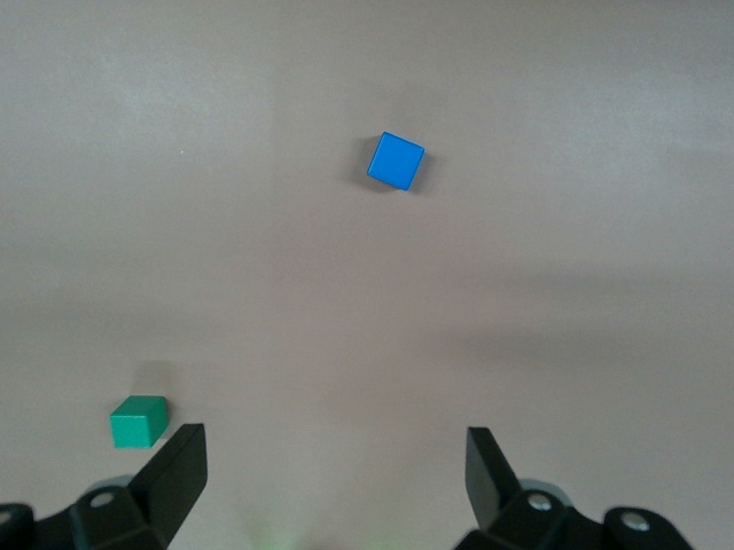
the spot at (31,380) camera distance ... 601 millimetres
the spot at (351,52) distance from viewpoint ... 502 millimetres
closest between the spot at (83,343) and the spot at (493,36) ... The spot at (493,36)
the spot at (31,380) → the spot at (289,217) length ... 427 millimetres
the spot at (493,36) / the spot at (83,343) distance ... 643 millimetres
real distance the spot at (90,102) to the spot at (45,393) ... 396 millimetres
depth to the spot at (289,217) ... 548 millimetres
